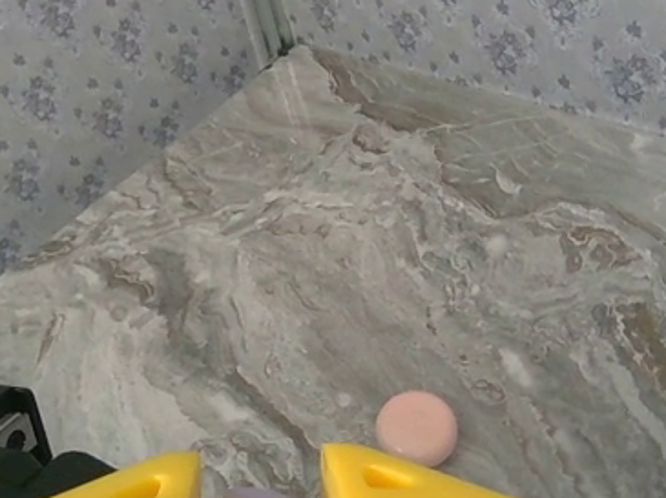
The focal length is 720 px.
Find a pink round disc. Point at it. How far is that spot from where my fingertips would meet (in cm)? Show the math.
Where the fingertips would meet: at (262, 482), depth ≈ 9.3 cm
Pink round disc: at (416, 422), depth ≈ 43.4 cm
Ahead = object depth - fingertip depth = 43.4 - 9.3 = 34.1 cm
Right of the fingertips ≈ 9.8 cm
Down from the fingertips ≈ 9.3 cm
Total distance = √(ahead² + right² + down²) = √(34.1² + 9.8² + 9.3²) = 36.7 cm
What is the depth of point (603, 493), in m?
0.393
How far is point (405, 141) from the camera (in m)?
0.667
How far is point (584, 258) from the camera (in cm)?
51.4
